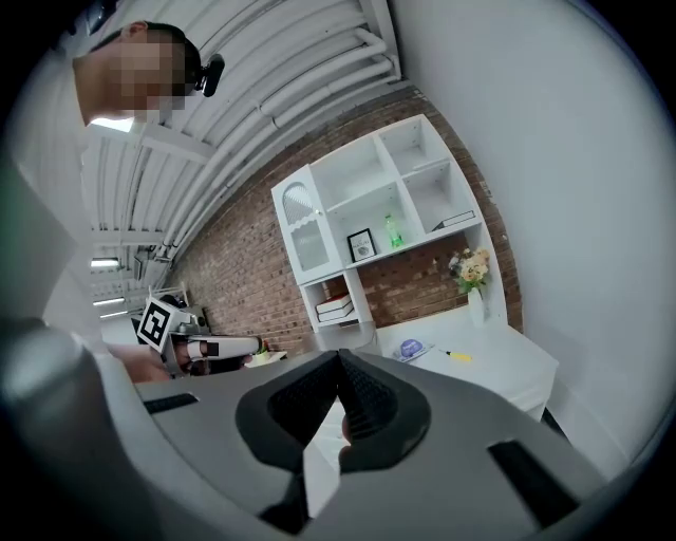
Query: I need to know which of the point at (283,136) and the point at (395,225) is farther from the camera.
Result: point at (283,136)
Query: Compared with the blue pack at (410,349), is the point at (357,132) farther from the camera?
Result: yes
Query: What's the depth to the point at (361,163)? (Unit: millimetres) Just the number.
Result: 908
Query: What's the distance between the blue pack at (410,349) and the point at (277,319)? (Unit: millimetres) Just the number.
Result: 1172
